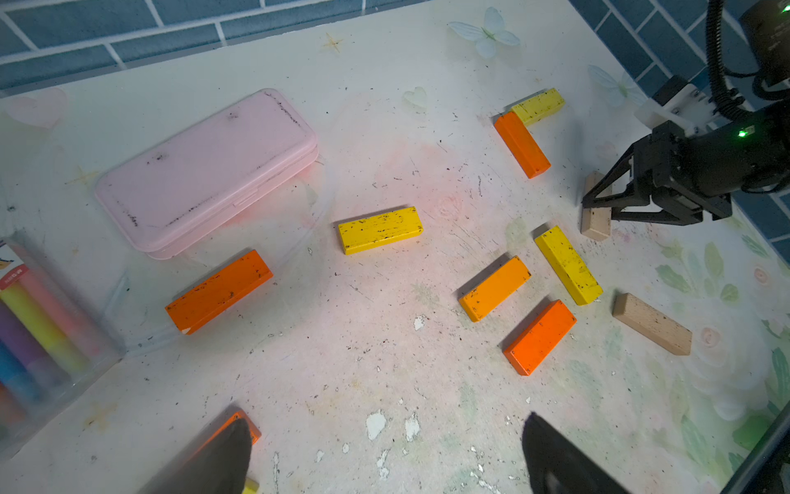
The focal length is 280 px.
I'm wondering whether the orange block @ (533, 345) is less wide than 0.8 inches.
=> No
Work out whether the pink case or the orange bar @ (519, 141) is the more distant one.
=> orange bar
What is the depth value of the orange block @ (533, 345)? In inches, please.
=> 11.5
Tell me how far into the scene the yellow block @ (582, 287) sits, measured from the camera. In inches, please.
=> 12.6
